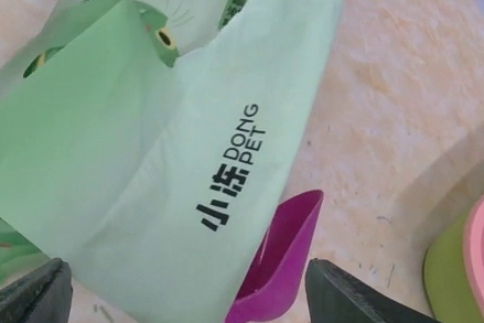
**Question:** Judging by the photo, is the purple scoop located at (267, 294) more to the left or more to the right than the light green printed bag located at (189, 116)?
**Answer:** Right

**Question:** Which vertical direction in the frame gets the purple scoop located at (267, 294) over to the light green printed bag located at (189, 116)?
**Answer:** Up

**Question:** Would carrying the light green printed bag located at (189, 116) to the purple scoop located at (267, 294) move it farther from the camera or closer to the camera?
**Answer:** Farther

